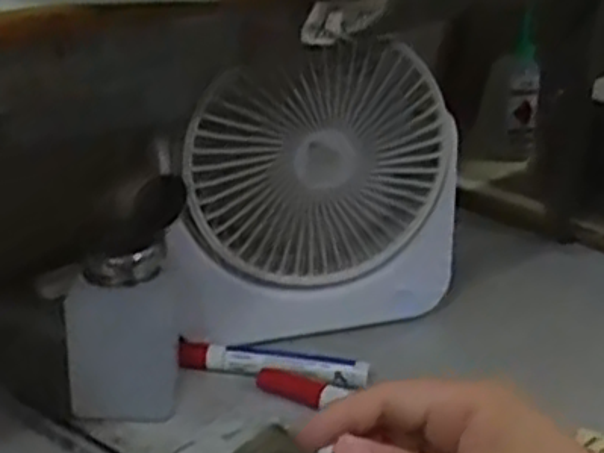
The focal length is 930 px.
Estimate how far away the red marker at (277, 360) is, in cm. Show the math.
Edges: (178, 352), (368, 375)
Actual size parallel to the image plane ≈ 11.5 cm
Size in pixels = √((368 - 178)² + (375 - 352)²) = 191 px
Distance from the camera = focal length × actual size / size in pixels = 930 × 11.5 / 191 = 56.0 cm
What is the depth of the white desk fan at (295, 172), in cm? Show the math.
Edges: (315, 50), (315, 333)
Actual size parallel to the image plane ≈ 17.3 cm
Size in pixels = 333 - 50 = 283 px
Distance from the camera = focal length × actual size / size in pixels = 930 × 17.3 / 283 = 56.9 cm
